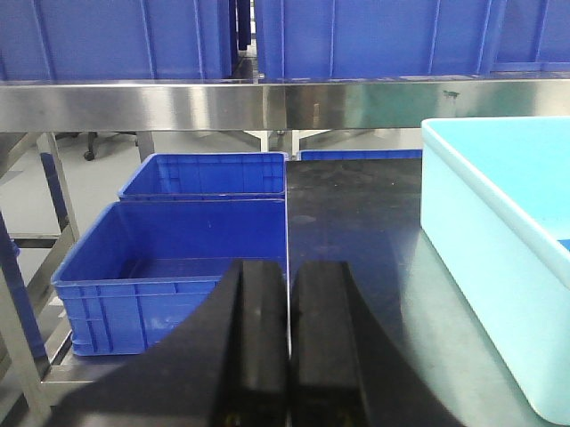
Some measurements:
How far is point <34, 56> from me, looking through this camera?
598 millimeters.
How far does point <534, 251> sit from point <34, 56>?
Roughly 627 millimeters in a straight line.
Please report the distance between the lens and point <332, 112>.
Looks like 568 millimeters.
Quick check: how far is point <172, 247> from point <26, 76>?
It comes to 507 millimeters.
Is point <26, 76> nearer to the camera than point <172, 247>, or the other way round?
Point <26, 76>, it seems.
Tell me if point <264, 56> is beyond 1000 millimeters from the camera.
Nope
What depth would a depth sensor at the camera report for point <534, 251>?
Maybe 225 millimeters.
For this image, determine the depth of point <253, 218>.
The camera is 976 millimeters from point <253, 218>.
